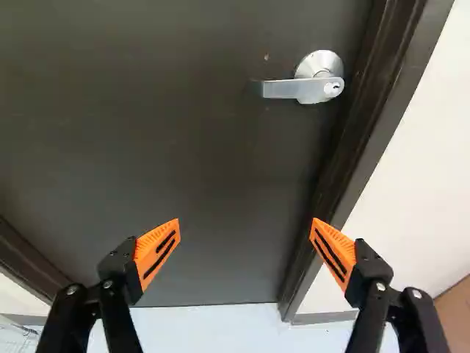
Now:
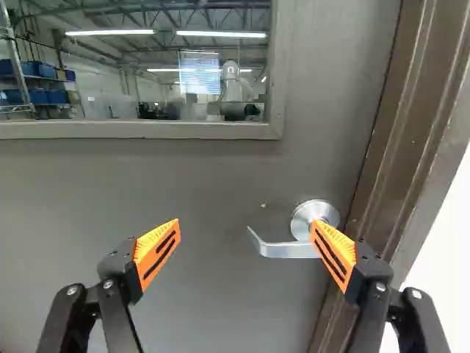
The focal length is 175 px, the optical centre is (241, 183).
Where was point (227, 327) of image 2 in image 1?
[231, 203]
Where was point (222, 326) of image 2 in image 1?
[227, 202]
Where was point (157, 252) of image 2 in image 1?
on the gripper
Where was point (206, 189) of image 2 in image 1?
[207, 34]
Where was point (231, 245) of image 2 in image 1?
[234, 110]
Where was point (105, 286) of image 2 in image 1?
on the gripper
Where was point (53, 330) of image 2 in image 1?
on the gripper
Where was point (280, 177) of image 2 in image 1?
[285, 18]
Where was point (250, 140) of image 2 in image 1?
out of view
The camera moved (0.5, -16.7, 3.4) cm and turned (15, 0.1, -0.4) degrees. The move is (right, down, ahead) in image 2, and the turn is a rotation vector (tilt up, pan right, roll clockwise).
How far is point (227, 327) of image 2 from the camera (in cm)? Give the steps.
Match in image 1: (231, 203)
Lens distortion: small
With the camera's turn undone = (231, 203) rotated by (-15, -0.1, 0.4) degrees = (230, 252)
Disparity in y = 252 - 327 = -75 px
Pixels from centre = 252 - 183 = 69 px
Depth = (focal length * move down - pixels from centre * move ahead) / disparity = (175 * (-16.7) - 69 * 3.4) / (-75) = (-2922.5 - 234.6) / (-75) = -3157.1 / (-75) = 42.1 cm
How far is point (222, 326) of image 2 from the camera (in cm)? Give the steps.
Match in image 1: (227, 202)
Lens distortion: small
With the camera's turn undone = (227, 202) rotated by (-15, -0.1, 0.4) degrees = (225, 251)
Disparity in y = 251 - 326 = -75 px
Pixels from centre = 251 - 183 = 68 px
Depth = (focal length * move down - pixels from centre * move ahead) / disparity = (175 * (-16.7) - 68 * 3.4) / (-75) = (-2922.5 - 231.2) / (-75) = -3153.7 / (-75) = 42.0 cm
